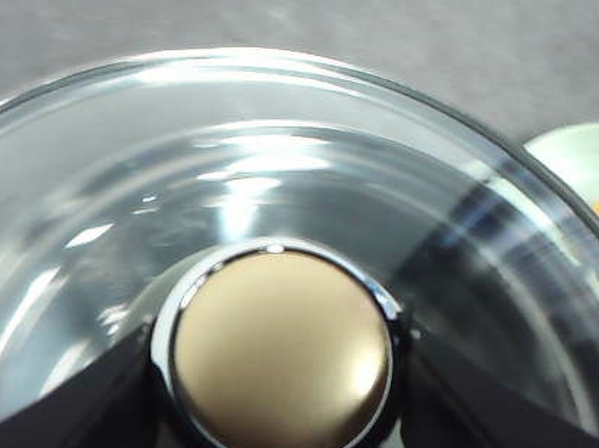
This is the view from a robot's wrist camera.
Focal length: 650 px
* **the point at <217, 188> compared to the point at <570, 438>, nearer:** The point at <570, 438>.
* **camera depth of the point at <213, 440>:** 0.10 m.
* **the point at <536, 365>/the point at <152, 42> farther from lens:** The point at <152, 42>.
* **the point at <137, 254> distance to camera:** 0.18 m.
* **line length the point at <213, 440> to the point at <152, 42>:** 0.41 m.
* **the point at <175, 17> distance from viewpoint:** 0.47 m.
